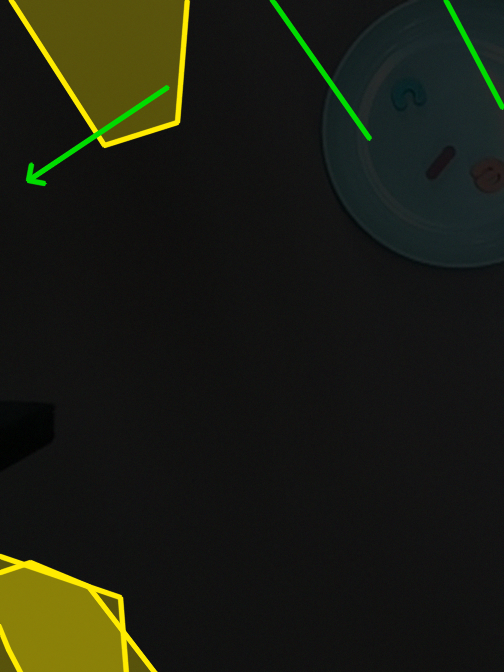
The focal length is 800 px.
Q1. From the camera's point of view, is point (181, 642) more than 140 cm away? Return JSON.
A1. {"estimate": false}

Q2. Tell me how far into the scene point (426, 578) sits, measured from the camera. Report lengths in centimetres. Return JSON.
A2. {"estimate_cm": 62.4}

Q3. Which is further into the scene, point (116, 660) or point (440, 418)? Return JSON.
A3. {"estimate": "point (116, 660)"}

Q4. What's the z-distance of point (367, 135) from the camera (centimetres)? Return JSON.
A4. {"estimate_cm": 57.2}

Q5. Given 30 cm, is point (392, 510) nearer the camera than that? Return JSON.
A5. {"estimate": false}

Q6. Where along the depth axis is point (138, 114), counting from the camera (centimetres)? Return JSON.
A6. {"estimate_cm": 62.0}

